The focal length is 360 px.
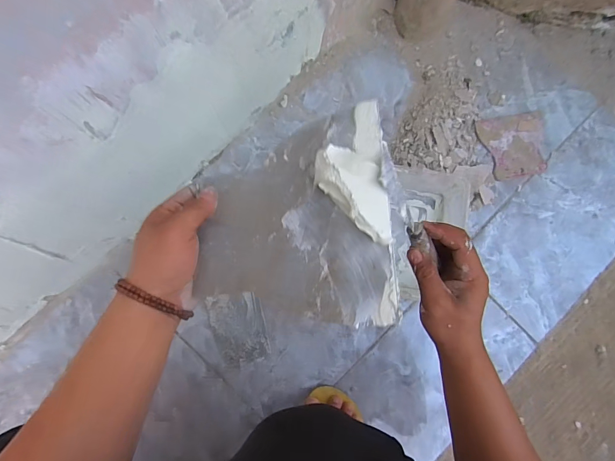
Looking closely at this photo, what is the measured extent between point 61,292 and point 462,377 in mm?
575

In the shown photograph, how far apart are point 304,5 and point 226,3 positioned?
14.2 centimetres

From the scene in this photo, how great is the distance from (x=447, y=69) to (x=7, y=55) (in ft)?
1.960

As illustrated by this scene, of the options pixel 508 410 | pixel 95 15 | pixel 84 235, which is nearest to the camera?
pixel 95 15

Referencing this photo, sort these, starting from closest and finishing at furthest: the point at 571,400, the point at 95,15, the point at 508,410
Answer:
the point at 95,15 → the point at 508,410 → the point at 571,400

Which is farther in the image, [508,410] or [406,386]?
[406,386]

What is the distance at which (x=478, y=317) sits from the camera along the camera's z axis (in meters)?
0.353

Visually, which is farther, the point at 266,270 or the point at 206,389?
the point at 206,389

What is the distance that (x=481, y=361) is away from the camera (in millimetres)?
352

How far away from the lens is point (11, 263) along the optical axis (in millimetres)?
445

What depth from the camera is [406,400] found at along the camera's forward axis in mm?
555

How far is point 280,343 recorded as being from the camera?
0.570 meters

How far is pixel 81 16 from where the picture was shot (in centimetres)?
29.9

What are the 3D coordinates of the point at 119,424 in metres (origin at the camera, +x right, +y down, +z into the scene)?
(-0.145, 0.151, 0.280)

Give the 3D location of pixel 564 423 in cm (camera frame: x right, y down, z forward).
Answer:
(46.3, 34.9, 59.6)

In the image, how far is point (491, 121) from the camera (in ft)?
2.048

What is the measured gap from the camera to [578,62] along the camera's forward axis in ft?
2.114

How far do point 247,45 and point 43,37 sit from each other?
0.760ft

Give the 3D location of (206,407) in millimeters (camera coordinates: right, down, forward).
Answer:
(-156, 278, 554)

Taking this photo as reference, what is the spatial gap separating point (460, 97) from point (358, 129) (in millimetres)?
392

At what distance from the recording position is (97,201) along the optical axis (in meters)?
0.480

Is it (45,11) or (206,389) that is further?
(206,389)

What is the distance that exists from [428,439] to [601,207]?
50.1 cm
